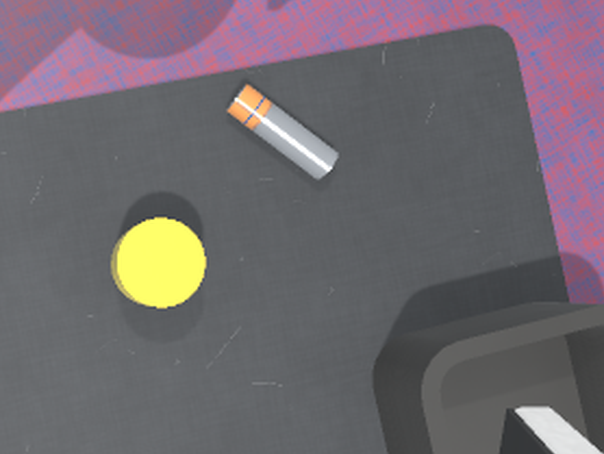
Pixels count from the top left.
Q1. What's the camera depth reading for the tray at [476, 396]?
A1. around 37.3 cm

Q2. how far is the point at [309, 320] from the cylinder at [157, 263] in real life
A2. around 8.1 cm

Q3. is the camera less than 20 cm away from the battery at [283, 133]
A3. no

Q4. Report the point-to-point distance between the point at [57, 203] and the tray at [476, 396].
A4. around 20.5 cm

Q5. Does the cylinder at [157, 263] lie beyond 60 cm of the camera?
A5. no

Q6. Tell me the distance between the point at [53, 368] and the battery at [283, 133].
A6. around 13.8 cm

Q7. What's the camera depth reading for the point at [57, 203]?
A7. around 32.2 cm

